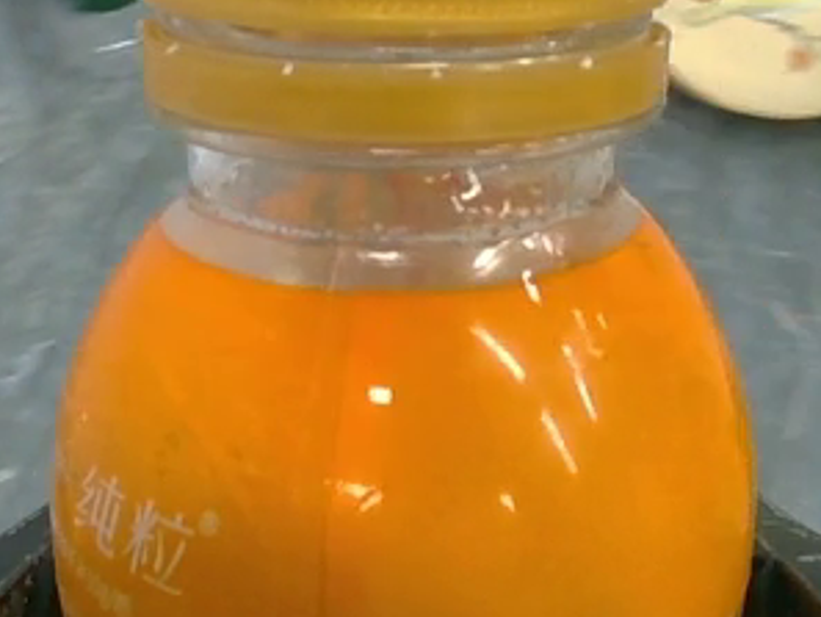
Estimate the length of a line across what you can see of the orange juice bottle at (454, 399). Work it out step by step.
True size ≈ 5.5 cm
Edge pixels: (64, 399), (739, 399)
Size in the image = 739 − 64 = 675 px
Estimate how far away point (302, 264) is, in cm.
7.4
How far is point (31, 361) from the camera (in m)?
0.505
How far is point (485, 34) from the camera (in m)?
0.067
